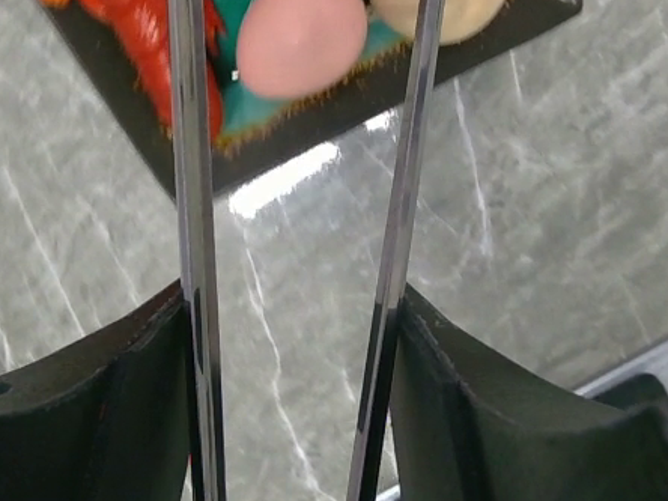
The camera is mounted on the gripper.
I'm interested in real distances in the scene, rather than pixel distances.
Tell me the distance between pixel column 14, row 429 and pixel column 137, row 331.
4.7 centimeters
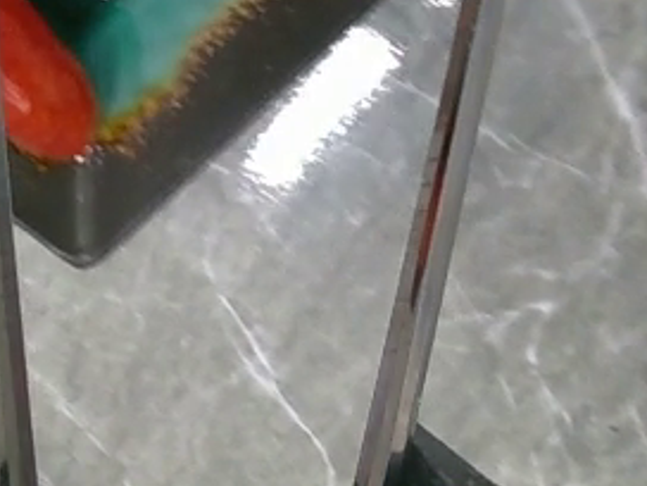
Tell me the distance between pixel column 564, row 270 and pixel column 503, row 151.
4.7 centimeters
